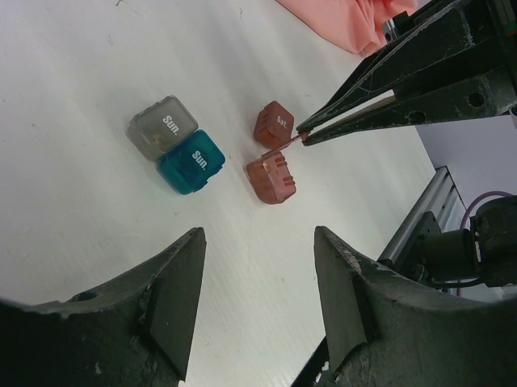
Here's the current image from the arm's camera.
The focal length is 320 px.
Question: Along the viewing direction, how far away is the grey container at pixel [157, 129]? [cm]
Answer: 19.0 centimeters.

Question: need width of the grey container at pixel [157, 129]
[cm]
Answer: 2.7 centimeters.

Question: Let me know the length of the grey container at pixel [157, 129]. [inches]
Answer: 1.6 inches.

